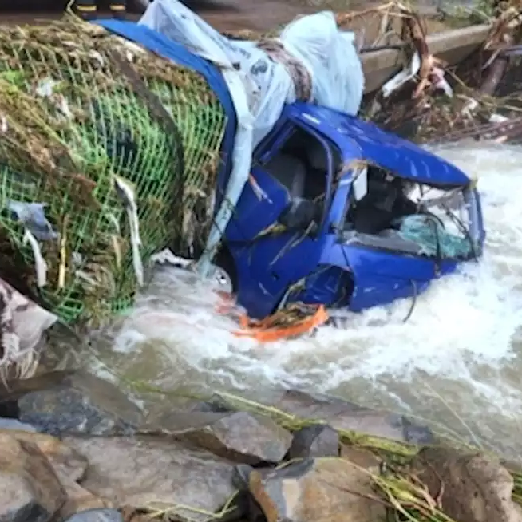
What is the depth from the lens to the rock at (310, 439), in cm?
418.0
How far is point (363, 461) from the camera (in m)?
4.207
